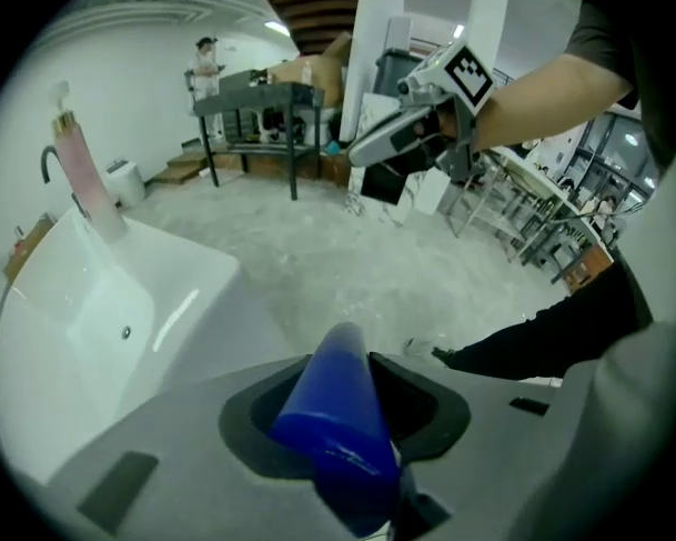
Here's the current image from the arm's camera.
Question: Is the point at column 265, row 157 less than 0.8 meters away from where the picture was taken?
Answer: No.

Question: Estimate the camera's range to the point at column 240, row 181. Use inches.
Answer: 59.0

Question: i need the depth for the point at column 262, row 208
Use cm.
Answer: 119.6

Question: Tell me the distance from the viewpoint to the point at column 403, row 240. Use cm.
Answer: 112.7

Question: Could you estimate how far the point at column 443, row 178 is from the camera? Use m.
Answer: 1.212

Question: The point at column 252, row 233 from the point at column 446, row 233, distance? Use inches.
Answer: 59.7

